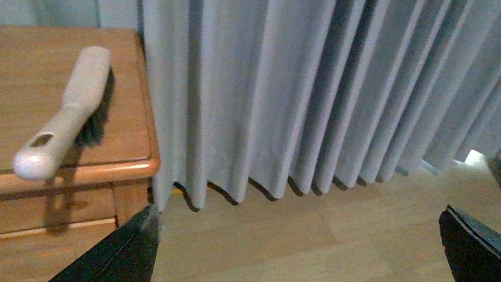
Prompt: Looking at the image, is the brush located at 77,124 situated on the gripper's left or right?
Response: Left.

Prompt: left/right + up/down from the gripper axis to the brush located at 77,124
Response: Left: 17.7 cm; down: 6.9 cm.

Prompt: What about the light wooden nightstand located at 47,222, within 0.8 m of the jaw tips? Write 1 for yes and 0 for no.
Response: 1

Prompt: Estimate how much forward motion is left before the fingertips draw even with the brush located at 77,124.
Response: Around 19.2 cm.

